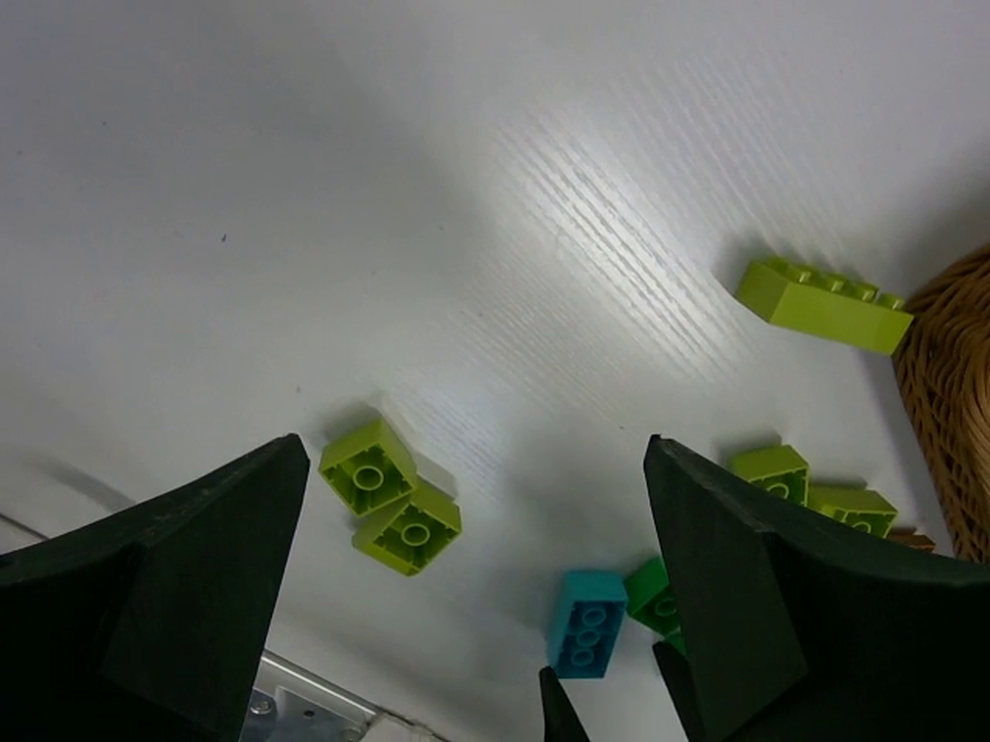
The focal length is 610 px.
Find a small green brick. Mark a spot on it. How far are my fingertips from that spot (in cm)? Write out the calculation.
Where the fingertips would meet: pixel (473, 447), depth ≈ 14.9 cm
Small green brick: pixel (418, 526), depth ≈ 28.1 cm
Forward = object depth - fingertip depth = 28.1 - 14.9 = 13.2 cm
Right of the fingertips ≈ -3.1 cm
Down from the fingertips ≈ 5.3 cm
Total distance = √(forward² + right² + down²) = √(13.2² + (-3.1)² + 5.3²) = 14.6 cm
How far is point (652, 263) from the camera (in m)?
0.259
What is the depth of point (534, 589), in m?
0.336
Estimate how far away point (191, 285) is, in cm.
23.9
